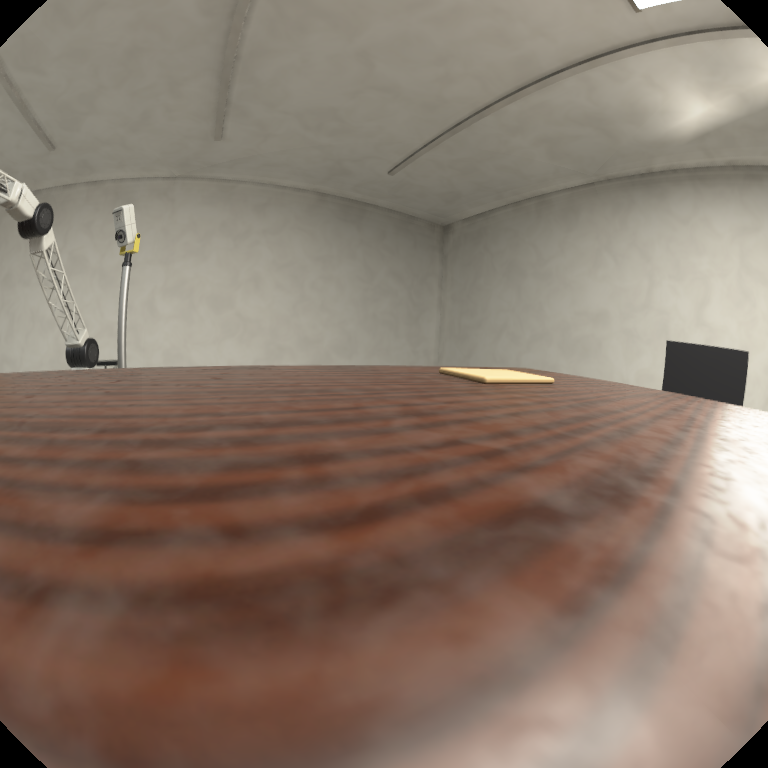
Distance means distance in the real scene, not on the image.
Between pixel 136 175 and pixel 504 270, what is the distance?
5.491 meters

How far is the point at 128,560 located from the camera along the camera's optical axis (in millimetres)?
78

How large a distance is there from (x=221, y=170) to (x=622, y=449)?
15.262ft

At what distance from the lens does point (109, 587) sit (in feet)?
0.199

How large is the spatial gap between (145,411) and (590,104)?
131.80 inches

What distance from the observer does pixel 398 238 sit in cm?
475.1

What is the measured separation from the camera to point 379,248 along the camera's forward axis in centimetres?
461.4

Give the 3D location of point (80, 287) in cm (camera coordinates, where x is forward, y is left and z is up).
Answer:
(249.1, 399.6, 127.1)

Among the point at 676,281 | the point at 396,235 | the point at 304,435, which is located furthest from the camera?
the point at 396,235

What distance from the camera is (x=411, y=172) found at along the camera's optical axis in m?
3.321

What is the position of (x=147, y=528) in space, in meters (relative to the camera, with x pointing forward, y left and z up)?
(0.101, 0.109, -0.066)

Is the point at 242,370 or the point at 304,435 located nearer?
the point at 304,435

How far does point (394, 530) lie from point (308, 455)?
0.348 ft

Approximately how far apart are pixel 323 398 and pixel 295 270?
4116 millimetres

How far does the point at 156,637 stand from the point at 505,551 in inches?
5.40

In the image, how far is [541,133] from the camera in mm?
2049

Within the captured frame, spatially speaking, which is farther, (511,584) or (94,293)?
(94,293)

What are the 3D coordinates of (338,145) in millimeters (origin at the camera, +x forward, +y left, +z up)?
(2728, 515, 2698)

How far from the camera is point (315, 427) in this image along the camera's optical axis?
289 mm

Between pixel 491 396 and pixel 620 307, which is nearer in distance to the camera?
pixel 491 396

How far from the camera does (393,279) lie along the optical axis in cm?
482.8

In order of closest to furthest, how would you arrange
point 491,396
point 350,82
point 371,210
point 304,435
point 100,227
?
point 304,435
point 491,396
point 350,82
point 100,227
point 371,210

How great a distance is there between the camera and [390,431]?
11.51 inches
